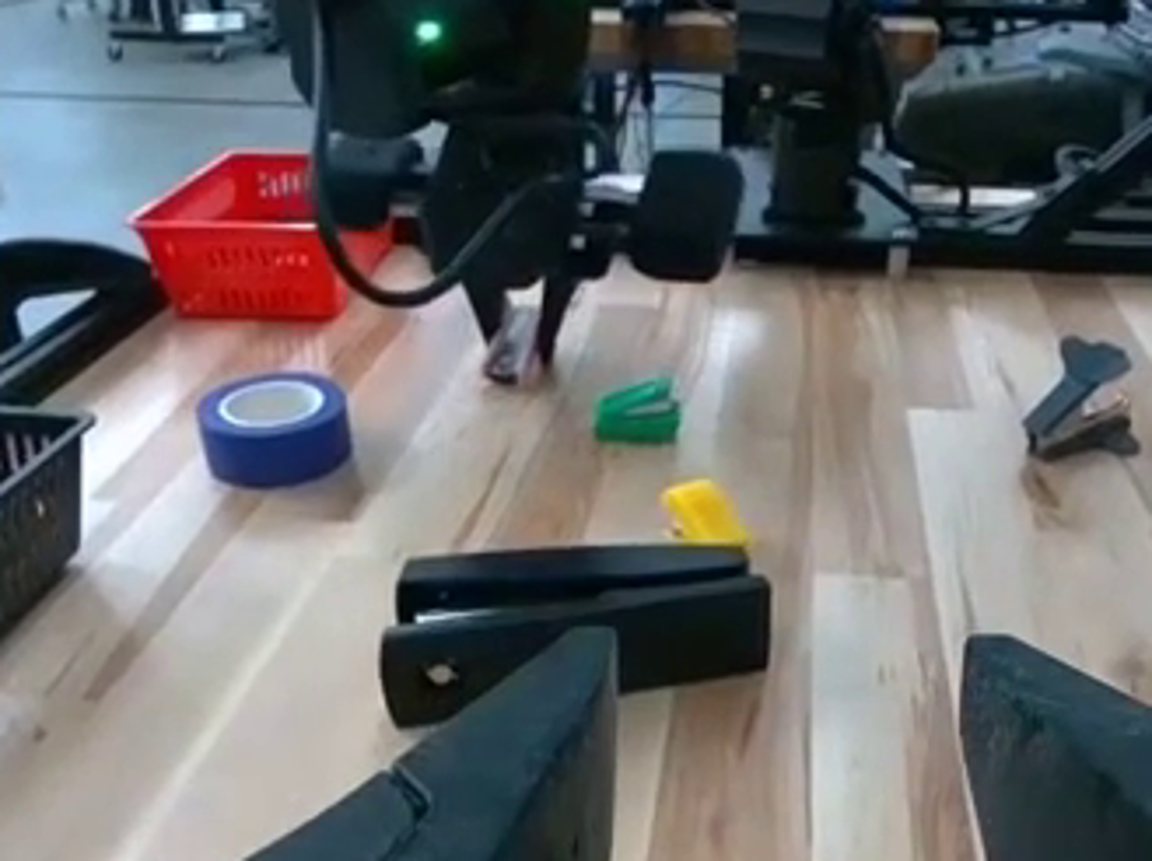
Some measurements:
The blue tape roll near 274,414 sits 0.476 m from the camera.
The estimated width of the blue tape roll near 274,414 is 0.058 m.
